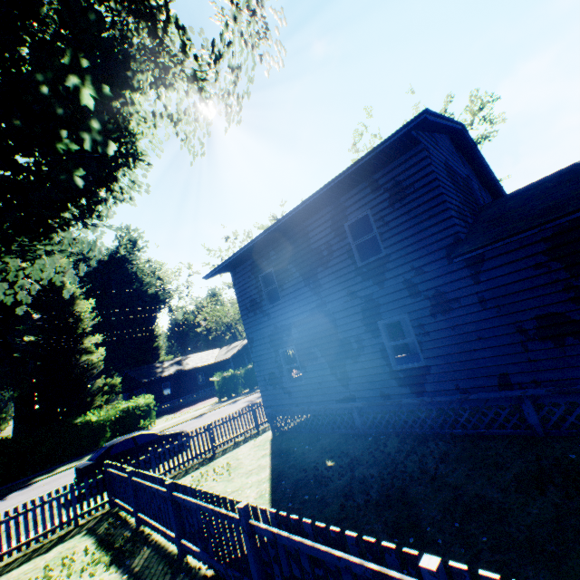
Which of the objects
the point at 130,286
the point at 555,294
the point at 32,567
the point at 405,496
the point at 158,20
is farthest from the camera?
the point at 130,286

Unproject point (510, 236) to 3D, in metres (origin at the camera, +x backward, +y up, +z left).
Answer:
(-5.88, 1.09, -4.47)

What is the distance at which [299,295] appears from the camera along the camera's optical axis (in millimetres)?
11758

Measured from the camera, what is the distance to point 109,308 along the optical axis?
161ft

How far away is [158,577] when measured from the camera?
568 cm

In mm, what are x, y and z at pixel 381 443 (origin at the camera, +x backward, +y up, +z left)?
(-8898, -4713, -2795)

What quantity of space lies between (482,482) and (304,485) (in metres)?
4.15

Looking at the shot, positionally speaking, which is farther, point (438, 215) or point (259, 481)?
point (259, 481)

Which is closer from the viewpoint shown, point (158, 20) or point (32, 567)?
point (32, 567)

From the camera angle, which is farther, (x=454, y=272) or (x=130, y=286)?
(x=130, y=286)

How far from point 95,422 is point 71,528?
55.0 ft

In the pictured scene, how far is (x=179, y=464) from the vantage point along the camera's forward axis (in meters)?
11.9

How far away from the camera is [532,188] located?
31.1ft

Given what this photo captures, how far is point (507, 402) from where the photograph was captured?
7.23 meters

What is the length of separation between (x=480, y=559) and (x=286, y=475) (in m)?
5.54

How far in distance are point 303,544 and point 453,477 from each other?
4324mm

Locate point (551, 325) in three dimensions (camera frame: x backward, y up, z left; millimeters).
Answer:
(-6504, -803, -5864)

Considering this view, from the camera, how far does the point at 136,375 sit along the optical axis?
3825 cm

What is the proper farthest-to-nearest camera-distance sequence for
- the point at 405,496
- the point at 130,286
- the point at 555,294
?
the point at 130,286 → the point at 555,294 → the point at 405,496

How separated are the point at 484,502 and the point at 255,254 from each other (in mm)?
11008

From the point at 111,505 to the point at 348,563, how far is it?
1057cm

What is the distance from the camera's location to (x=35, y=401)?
22984 mm

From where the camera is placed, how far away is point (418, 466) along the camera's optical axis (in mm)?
7004
